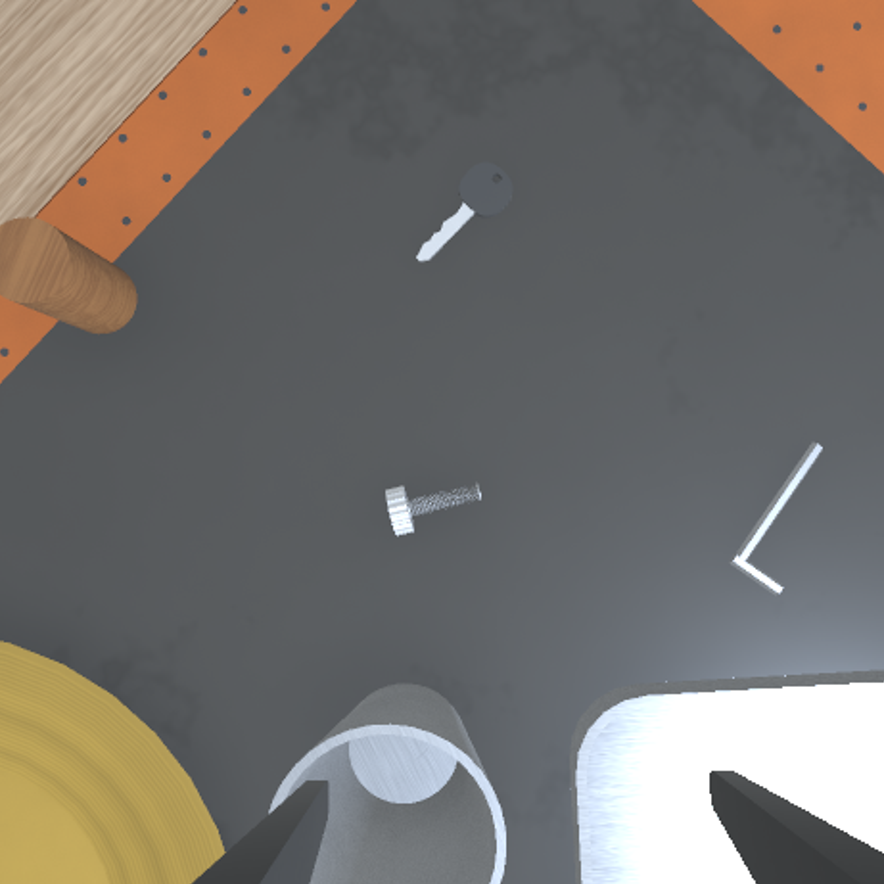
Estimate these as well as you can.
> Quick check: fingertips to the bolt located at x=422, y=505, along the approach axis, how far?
About 193 millimetres
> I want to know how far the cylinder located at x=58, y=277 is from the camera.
About 288 millimetres
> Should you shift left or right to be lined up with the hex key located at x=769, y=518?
Right
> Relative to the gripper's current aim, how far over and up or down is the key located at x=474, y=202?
Left by 4 millimetres, up by 168 millimetres
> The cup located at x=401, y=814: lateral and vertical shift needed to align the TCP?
Left by 33 millimetres, down by 82 millimetres
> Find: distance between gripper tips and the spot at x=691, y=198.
About 283 millimetres
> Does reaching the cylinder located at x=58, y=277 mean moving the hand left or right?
Left
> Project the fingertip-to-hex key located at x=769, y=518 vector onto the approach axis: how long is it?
About 201 millimetres
